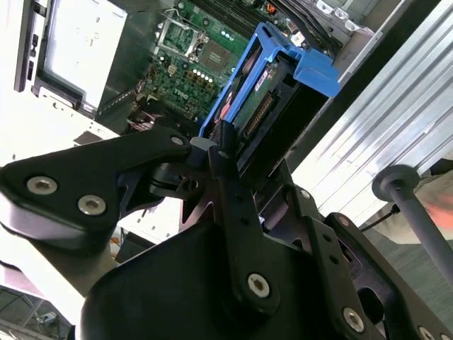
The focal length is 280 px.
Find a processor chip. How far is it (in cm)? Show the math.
Position in the image: (216, 57)
Opposite edges: (204, 49), (226, 64)
Apparent size = sqrt((226 - 204)^2 + (64 - 49)^2) = 27 px
Physical size: about 4.2 cm
Distance from the camera = focal length * physical size / apparent size = 280 * 4.2 / 27 = 43.6 cm
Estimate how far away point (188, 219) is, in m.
0.108
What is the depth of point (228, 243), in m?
0.072
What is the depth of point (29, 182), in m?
0.065
